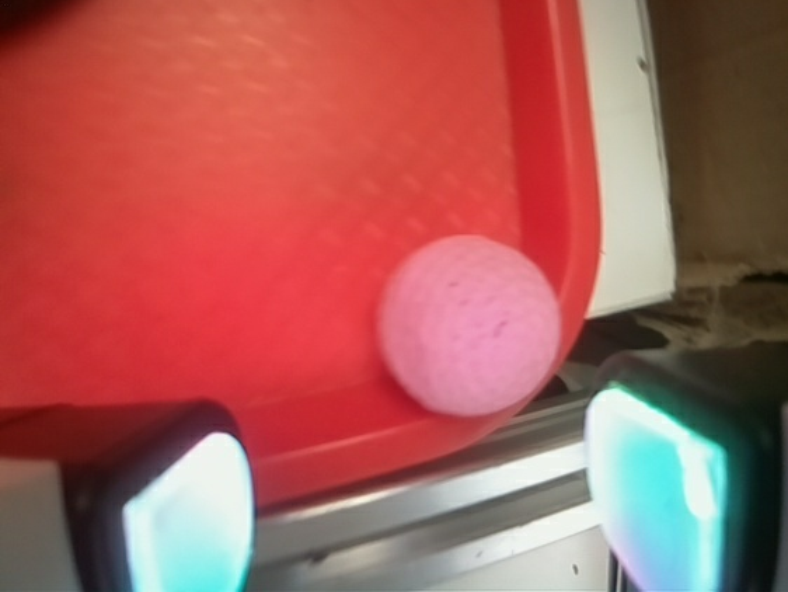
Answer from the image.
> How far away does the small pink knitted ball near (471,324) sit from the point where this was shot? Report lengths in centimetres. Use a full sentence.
The estimated depth of the small pink knitted ball near (471,324) from the camera is 9.4 centimetres.
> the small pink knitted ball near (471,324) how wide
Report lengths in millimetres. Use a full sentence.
Edge to edge, the small pink knitted ball near (471,324) spans 42 millimetres.
